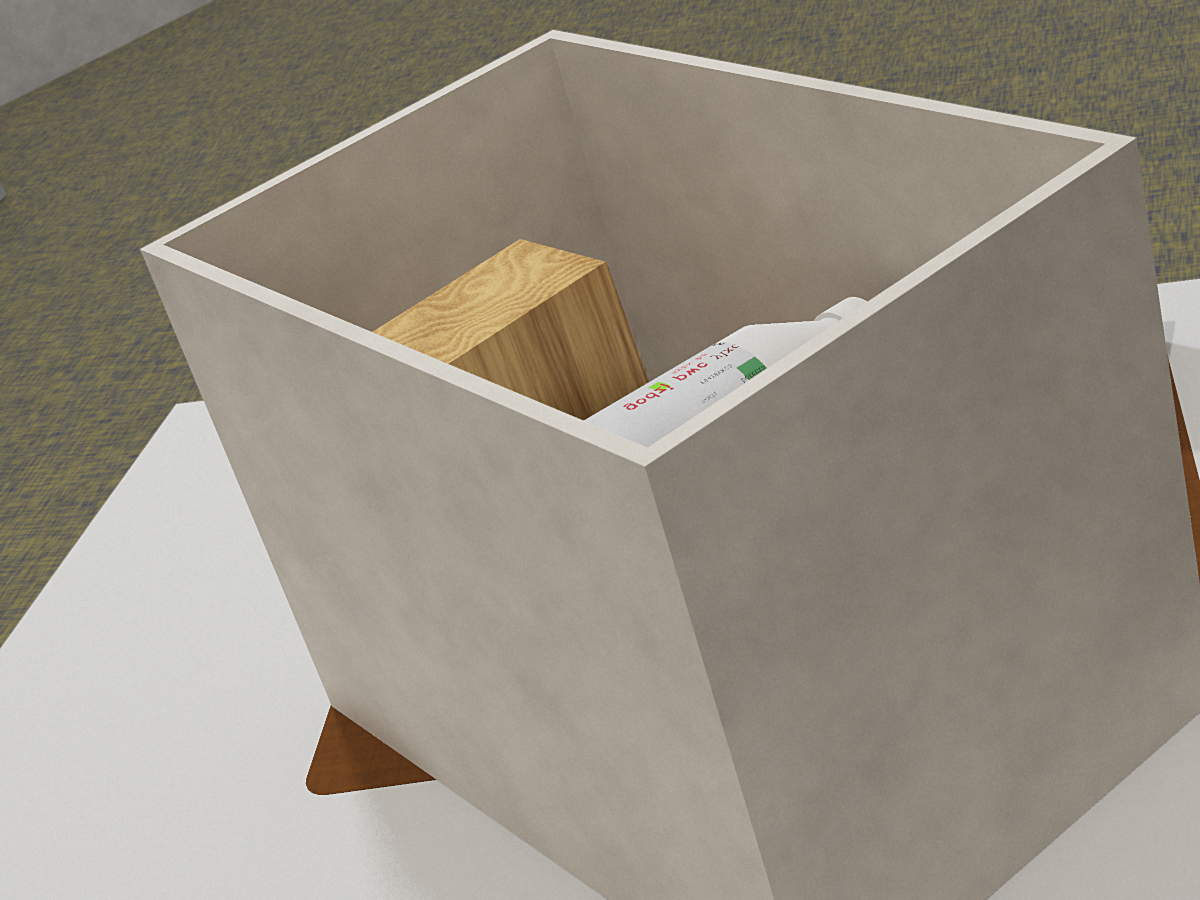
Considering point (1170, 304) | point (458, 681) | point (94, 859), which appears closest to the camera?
point (458, 681)

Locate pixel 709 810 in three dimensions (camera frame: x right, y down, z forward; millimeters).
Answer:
(33, 108, 618)

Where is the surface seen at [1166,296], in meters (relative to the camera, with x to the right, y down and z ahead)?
(0.268, -0.073, 0.977)

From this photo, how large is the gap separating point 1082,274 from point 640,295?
0.970 feet

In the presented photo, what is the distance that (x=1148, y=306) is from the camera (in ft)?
2.132

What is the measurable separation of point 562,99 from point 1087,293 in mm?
295

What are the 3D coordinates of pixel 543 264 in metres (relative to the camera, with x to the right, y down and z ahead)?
(-0.020, -0.065, 0.726)

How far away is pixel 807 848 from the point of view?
0.618 meters

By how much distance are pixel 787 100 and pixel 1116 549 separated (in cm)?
19.9

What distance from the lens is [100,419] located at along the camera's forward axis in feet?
8.549

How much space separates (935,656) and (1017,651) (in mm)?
39

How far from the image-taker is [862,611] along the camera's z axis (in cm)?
60.5

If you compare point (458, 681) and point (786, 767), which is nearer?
point (786, 767)

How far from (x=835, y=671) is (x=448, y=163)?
12.39 inches

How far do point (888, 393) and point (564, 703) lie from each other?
15.6cm

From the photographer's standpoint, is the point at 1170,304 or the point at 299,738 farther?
the point at 1170,304

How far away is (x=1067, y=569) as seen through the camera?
0.660 meters

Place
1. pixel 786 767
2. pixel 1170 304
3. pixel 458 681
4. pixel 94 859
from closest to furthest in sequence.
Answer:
pixel 786 767, pixel 458 681, pixel 94 859, pixel 1170 304

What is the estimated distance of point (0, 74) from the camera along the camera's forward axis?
152.15 inches

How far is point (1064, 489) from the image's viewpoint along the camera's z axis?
0.648 m

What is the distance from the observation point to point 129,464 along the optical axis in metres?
2.478

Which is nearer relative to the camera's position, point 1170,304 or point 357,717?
point 357,717

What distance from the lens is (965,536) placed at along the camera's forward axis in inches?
24.59
